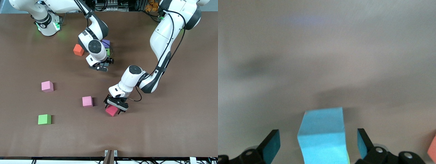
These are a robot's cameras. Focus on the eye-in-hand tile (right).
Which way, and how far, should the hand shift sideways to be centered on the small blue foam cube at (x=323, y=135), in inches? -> 0.2 inches to the right
